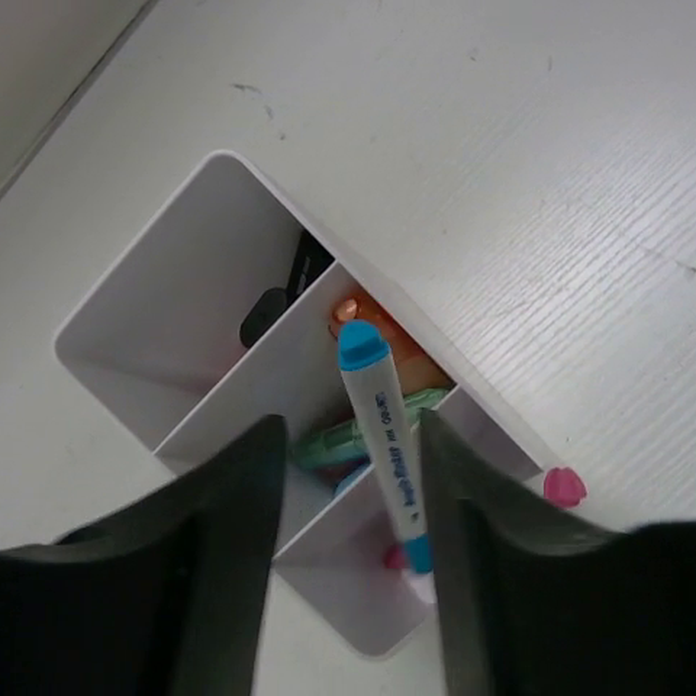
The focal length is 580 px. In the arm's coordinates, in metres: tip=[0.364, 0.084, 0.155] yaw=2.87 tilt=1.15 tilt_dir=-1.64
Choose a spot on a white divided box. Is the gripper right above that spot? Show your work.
White divided box: pixel (152, 344)
Going straight down, the gripper lands at: (378, 431)
Gap right in the picture ≈ -0.099 m
Gap up in the picture ≈ 0.039 m
Picture right, in the arm's axes = (cos(yaw), sin(yaw)) = (cos(2.87), sin(2.87)) = (-0.963, 0.268)
Picture up, in the arm's axes = (-sin(yaw), cos(yaw)) = (-0.268, -0.963)
Move = gap right × picture right + gap up × picture up = -0.099 × (-0.963, 0.268) + 0.039 × (-0.268, -0.963) = (0.085, -0.064) m
Goal = tip + move = (0.364, 0.084) + (0.085, -0.064) = (0.449, 0.020) m
Distance to move = √(0.085² + (-0.064)²) = 0.106 m
Lined up (within 0.02 m)? 0.106 ≥ 0.02, so no
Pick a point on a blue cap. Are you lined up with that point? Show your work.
Blue cap: pixel (361, 344)
Going straight down, the gripper lands at: (378, 431)
Gap right in the picture ≈ 0.002 m
Gap up in the picture ≈ 0.021 m
Picture right, in the arm's axes = (cos(yaw), sin(yaw)) = (cos(2.87), sin(2.87)) = (-0.963, 0.268)
Picture up, in the arm's axes = (-sin(yaw), cos(yaw)) = (-0.268, -0.963)
Move = gap right × picture right + gap up × picture up = 0.002 × (-0.963, 0.268) + 0.021 × (-0.268, -0.963) = (-0.008, -0.020) m
Goal = tip + move = (0.364, 0.084) + (-0.008, -0.020) = (0.356, 0.064) m
Distance to move = √((-0.008)² + (-0.020)²) = 0.022 m
Lined up (within 0.02 m)? 0.022 ≥ 0.02, so no
